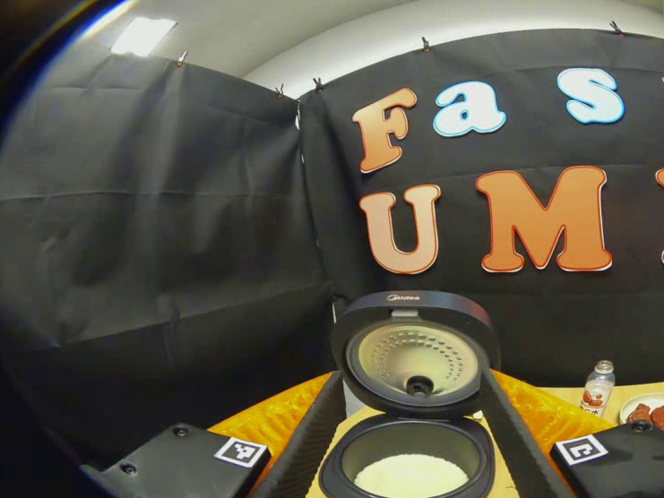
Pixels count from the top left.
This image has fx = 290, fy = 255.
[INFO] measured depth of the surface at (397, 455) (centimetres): 37.4
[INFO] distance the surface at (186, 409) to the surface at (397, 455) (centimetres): 64.7
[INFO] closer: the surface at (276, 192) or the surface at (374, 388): surface at (374, 388)
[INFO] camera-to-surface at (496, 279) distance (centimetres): 71.5
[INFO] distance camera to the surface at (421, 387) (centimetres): 36.7
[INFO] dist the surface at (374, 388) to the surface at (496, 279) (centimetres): 53.1
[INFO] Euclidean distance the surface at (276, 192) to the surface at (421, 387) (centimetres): 102.7
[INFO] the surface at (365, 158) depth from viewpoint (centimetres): 109.0
